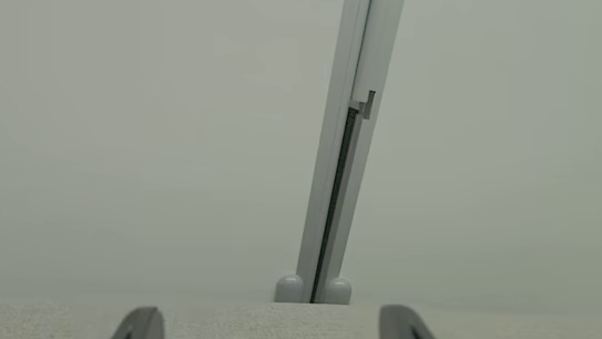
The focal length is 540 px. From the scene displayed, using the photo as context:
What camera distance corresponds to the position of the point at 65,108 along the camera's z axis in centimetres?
63.3

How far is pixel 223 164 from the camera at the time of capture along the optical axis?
690mm

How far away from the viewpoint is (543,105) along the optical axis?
0.75m

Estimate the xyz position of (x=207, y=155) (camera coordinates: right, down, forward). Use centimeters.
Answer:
(-11.4, -1.6, 68.3)

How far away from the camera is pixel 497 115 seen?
744 mm

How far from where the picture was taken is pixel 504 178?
2.533 feet

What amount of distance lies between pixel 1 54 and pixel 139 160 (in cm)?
17.9

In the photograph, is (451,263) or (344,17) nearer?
(344,17)

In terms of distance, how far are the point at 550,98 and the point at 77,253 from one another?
2.112ft

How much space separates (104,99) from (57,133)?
68 millimetres

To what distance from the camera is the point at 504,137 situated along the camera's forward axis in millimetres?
754

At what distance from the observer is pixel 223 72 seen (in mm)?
661

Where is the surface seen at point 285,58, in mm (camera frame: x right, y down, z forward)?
(-19, -126, 672)

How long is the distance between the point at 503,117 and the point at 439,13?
16.1 centimetres

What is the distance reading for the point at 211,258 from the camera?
722 millimetres

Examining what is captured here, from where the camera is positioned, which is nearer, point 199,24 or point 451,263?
point 199,24

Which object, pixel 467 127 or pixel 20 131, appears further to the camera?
pixel 467 127

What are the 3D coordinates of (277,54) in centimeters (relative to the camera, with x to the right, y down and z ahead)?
(-2.8, -12.9, 66.8)

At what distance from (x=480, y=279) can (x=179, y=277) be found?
0.45 meters

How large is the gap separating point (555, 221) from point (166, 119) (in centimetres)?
56.5

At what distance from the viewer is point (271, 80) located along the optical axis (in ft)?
2.22
